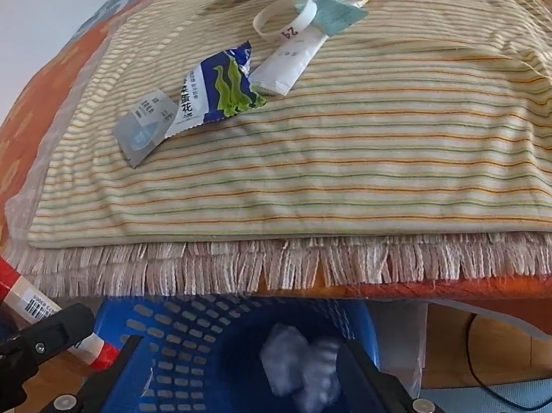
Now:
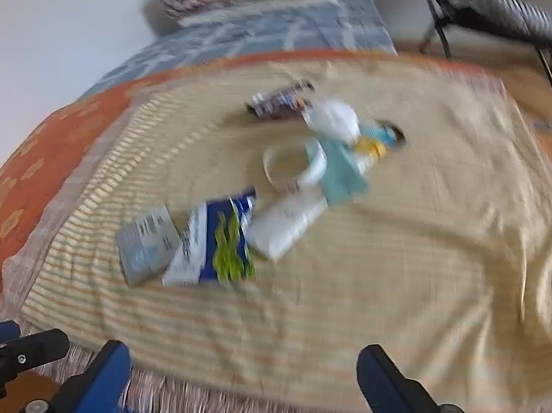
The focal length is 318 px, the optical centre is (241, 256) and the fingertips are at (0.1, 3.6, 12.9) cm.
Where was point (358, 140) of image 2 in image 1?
out of view
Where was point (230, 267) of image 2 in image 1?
[237, 105]
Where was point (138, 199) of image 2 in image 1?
[131, 94]
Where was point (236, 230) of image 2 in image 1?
[236, 72]
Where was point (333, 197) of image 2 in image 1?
[333, 31]
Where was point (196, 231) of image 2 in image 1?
[194, 88]
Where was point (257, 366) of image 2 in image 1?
[290, 199]
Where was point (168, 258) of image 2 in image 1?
[170, 123]
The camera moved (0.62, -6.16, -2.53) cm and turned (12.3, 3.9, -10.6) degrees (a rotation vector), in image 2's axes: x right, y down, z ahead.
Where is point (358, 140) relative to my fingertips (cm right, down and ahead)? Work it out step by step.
Same point in image 1: out of view, so can't triangulate
Estimated depth ~ 28.0 cm
Right of the camera ~ 11.4 cm
Down from the camera ~ -11.2 cm
Offset = (right, down, depth) - fingertips = (11.4, -11.2, 28.0) - (0.1, 3.6, 12.9) = (11.3, -14.8, 15.1) cm
If I closed now, would that point be between the fingertips? no
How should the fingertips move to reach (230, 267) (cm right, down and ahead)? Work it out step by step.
Same point in image 1: (237, 105)
Lens distortion: too large to triangulate
Estimated depth ~ 22.5 cm
Right of the camera = (x - centre x) * depth / focal length = (230 - 241) * 22.5 / 318 = -0.8 cm
Down from the camera = (y - centre y) * depth / focal length = (267 - 256) * 22.5 / 318 = 0.8 cm
Offset = (right, down, depth) - fingertips = (-0.8, 0.8, 22.5) - (0.1, 3.6, 12.9) = (-0.9, -2.8, 9.6) cm
If I closed now, would that point be between the fingertips? no
